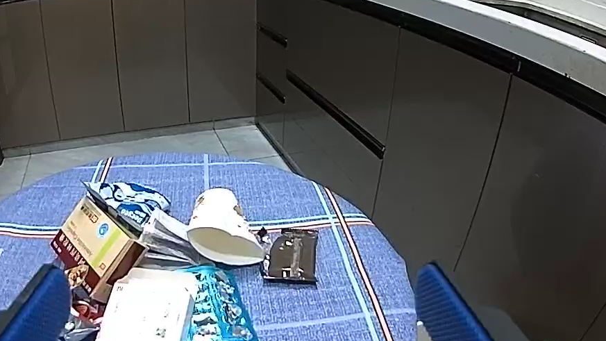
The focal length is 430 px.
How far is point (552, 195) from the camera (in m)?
0.538
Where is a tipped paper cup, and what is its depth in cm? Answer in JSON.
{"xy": [219, 228], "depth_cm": 42.3}
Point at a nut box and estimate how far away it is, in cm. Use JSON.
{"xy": [98, 242], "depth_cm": 40.2}
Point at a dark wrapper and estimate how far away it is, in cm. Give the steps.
Pixel: (292, 255)
Opposite edges: (267, 254), (316, 257)
Apparent span = √((316 - 267)² + (257 - 254)²) = 49 px
Real span ≈ 5.2 cm
Distance = focal length × real span / apparent span = 430 × 5.2 / 49 = 45.6 cm
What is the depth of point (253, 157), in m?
1.778
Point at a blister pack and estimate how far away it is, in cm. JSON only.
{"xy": [219, 308], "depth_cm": 37.7}
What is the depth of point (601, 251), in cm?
44.4
